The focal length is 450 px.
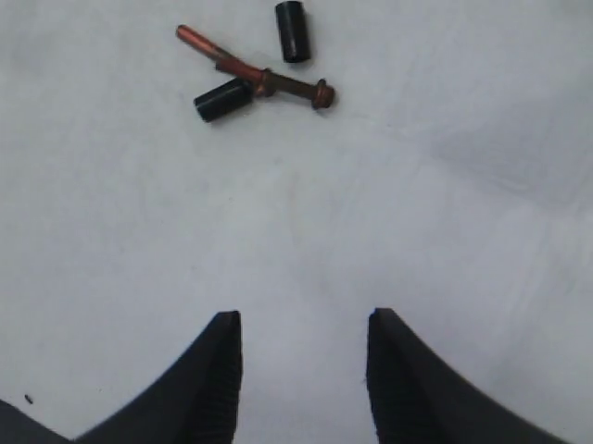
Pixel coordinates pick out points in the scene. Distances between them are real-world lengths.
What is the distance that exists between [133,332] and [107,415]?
6.8cm

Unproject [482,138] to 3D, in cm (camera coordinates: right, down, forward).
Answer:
(11.5, -4.1, 29.3)

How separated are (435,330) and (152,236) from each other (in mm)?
207

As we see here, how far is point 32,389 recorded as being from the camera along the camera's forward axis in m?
0.343

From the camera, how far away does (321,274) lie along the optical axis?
0.313 metres

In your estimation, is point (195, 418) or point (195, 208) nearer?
point (195, 418)

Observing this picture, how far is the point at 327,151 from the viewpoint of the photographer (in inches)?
11.97

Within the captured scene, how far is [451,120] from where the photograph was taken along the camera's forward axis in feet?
0.964

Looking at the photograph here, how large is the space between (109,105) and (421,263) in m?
0.239

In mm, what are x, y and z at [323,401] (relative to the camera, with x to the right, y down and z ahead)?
(14, 140, 321)

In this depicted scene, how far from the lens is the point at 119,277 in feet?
1.075

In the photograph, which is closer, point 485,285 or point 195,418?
point 195,418

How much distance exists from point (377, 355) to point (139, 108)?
0.873 ft

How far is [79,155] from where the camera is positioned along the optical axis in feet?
1.057

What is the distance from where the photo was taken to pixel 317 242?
0.311 m

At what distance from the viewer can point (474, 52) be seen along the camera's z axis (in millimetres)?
288

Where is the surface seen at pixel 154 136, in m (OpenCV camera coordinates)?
(-0.103, -0.046, 0.315)

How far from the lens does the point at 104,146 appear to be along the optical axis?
32.0cm

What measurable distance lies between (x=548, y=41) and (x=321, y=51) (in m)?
0.140

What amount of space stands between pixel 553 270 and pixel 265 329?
19.6 cm
